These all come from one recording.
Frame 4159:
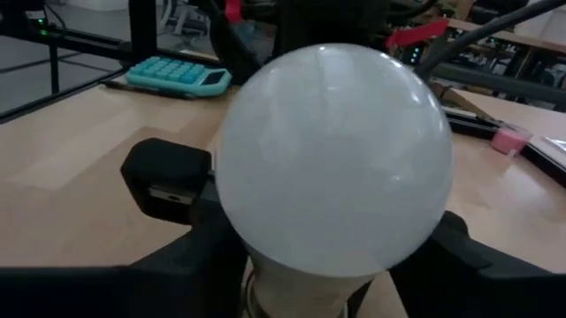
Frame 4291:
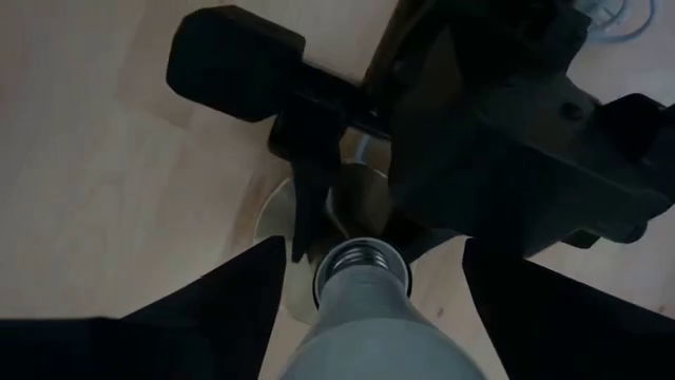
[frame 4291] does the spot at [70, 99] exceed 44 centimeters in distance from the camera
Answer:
no
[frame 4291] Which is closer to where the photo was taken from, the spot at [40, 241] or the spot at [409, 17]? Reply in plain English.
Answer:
The spot at [409, 17] is closer.
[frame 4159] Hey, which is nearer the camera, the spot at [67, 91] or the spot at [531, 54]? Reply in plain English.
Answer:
That would be the spot at [67, 91].
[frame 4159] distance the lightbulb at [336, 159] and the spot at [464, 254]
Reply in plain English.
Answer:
3.8 centimeters
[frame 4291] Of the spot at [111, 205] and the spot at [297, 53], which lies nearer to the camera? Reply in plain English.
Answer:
Pretty sure it's the spot at [297, 53].
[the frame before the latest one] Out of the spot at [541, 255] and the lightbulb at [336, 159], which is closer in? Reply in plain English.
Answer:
The lightbulb at [336, 159] is the nearer one.
